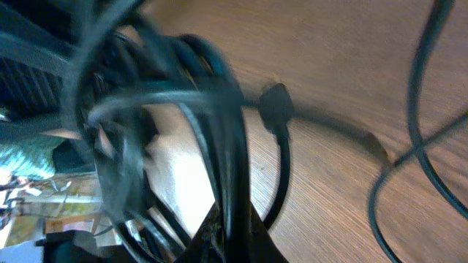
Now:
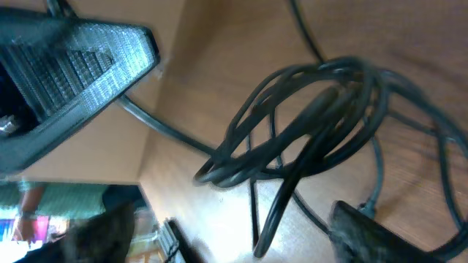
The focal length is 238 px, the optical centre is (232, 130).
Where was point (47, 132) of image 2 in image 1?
moved
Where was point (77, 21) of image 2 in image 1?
moved
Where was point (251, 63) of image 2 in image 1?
[234, 32]
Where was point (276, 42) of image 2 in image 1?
[264, 13]
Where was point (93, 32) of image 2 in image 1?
moved
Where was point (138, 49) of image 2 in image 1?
moved
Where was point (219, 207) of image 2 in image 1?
[179, 175]
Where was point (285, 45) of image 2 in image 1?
[273, 18]
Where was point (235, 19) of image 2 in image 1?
out of view
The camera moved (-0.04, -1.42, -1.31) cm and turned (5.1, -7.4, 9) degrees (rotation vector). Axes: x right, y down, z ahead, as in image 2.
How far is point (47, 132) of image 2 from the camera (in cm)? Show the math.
Same point in image 1: it moved, so can't triangulate
Depth ~ 9.7 cm
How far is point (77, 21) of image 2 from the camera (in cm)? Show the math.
Same point in image 1: it moved, so can't triangulate
Depth ~ 8.8 cm
